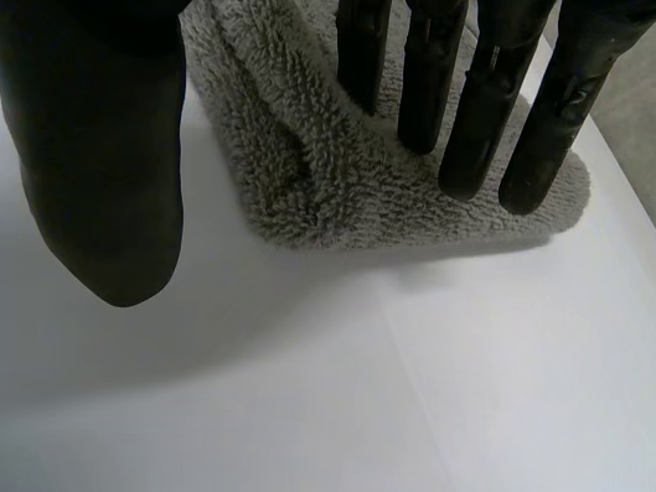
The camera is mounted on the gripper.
Q1. Is it the spot at <592, 145> or the spot at <350, 269> that's farther from the camera?
A1. the spot at <592, 145>

Q2. Need to know the nearer one: the spot at <328, 264> or the spot at <651, 117>.
A2. the spot at <328, 264>

Q3. Depth estimate for the spot at <602, 158>, please. (Unit: centimeters)
A3. approx. 56.4 centimeters

Q4. depth from camera for the spot at <625, 259>
(Unit: centimeters)
A4. approx. 48.1 centimeters

Q5. Does the spot at <599, 118> lie beyond 90 centimeters of the camera?
A5. no

